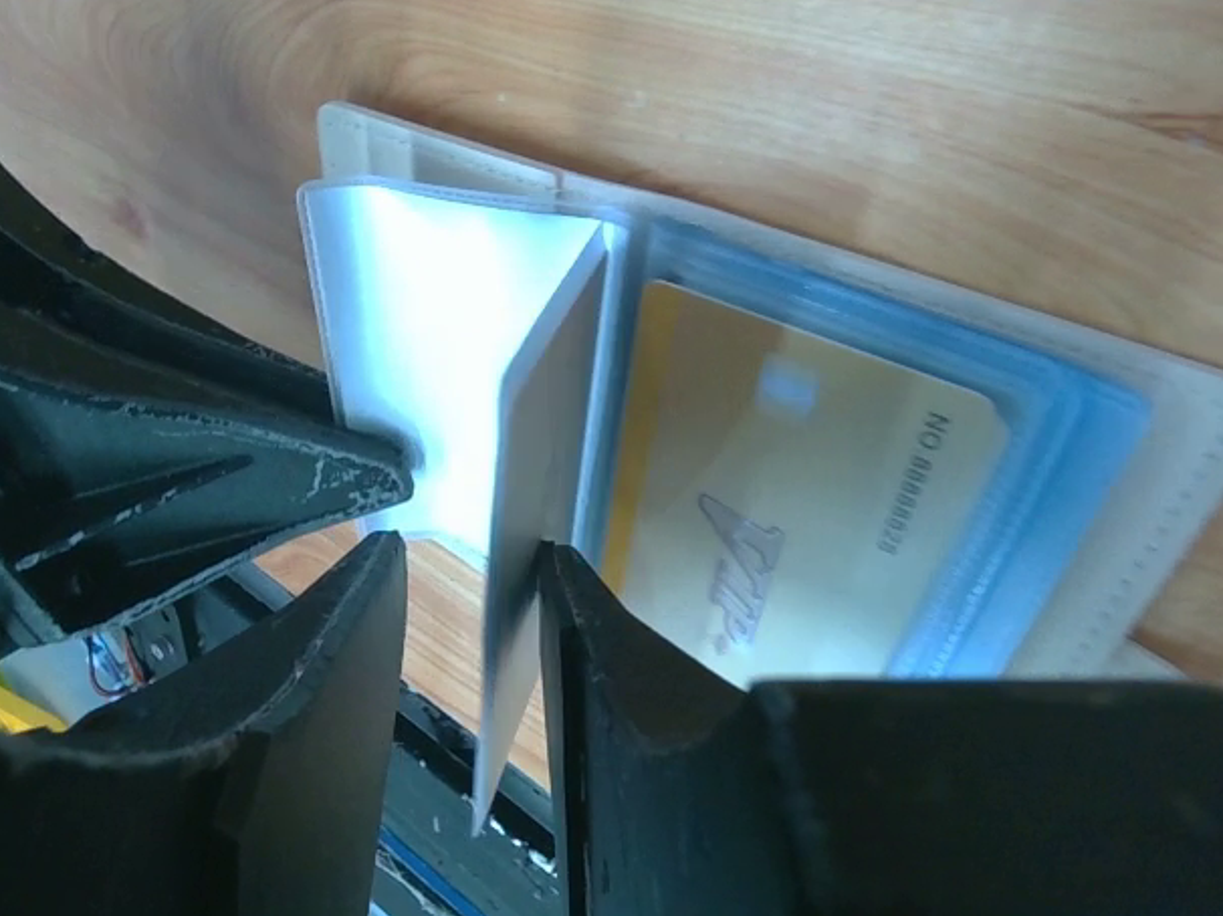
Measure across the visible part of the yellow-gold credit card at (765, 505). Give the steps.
Physical size ≈ 5.5 cm
Opposite edges: (622, 454), (939, 568)
Size in the image = √((939 − 622)² + (568 − 454)²) = 337 px
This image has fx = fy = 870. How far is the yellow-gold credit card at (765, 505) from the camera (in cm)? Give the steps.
Distance from the camera = focal length × physical size ÷ size in the image = 870 × 5.5 ÷ 337 = 14.2 cm
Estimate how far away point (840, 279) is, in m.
0.12
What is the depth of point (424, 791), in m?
0.30
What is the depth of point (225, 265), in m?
0.24
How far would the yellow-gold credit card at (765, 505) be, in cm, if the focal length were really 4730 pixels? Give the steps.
Distance from the camera = focal length × physical size ÷ size in the image = 4730 × 5.5 ÷ 337 = 77.2 cm
